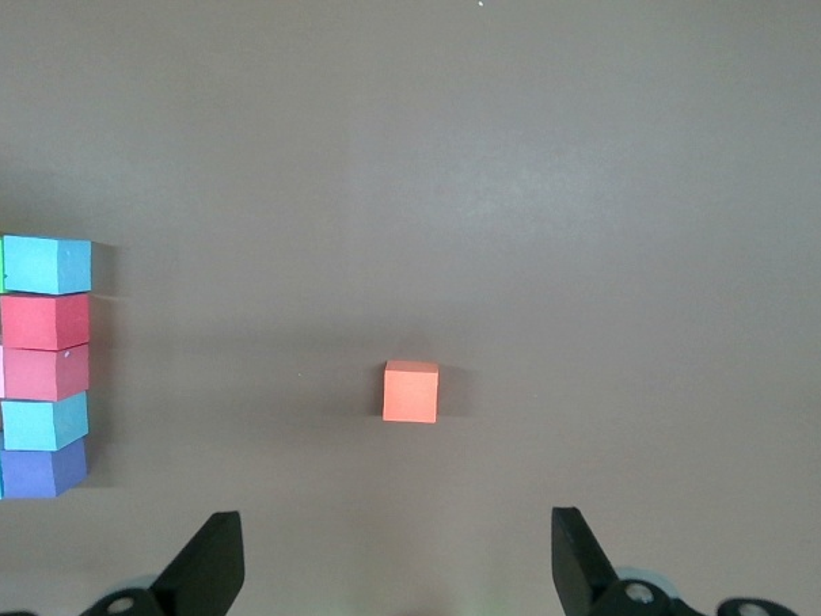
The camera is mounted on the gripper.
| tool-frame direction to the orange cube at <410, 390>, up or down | down |
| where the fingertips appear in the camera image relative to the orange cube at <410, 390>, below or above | below |
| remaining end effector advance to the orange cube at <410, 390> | 43.8 centimeters |
